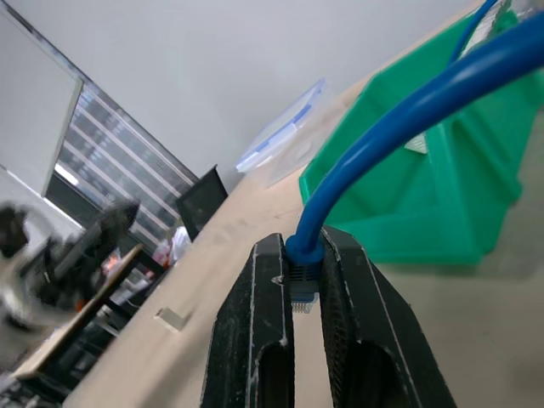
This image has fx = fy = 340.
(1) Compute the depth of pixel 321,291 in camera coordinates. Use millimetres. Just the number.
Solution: 83
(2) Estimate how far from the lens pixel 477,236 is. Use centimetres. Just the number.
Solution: 16
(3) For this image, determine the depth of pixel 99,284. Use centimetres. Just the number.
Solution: 28
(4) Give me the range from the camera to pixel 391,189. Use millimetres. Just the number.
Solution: 253
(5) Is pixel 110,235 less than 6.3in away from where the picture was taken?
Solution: No
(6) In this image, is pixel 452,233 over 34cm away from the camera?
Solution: No
